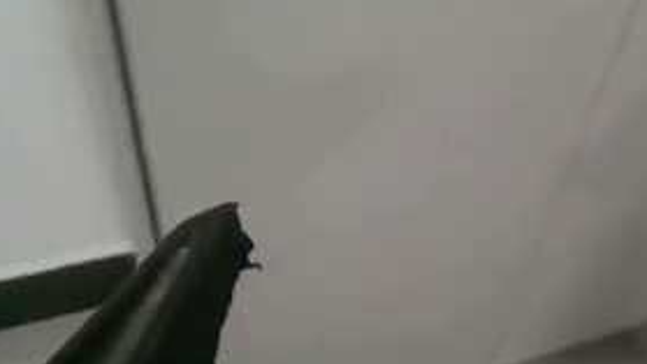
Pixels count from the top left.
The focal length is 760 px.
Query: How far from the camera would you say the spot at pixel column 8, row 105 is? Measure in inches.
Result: 26.1 in.
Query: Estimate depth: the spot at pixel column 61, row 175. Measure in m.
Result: 0.724 m.
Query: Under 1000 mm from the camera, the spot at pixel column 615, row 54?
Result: Yes.
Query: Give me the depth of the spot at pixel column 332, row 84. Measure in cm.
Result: 37.4 cm.
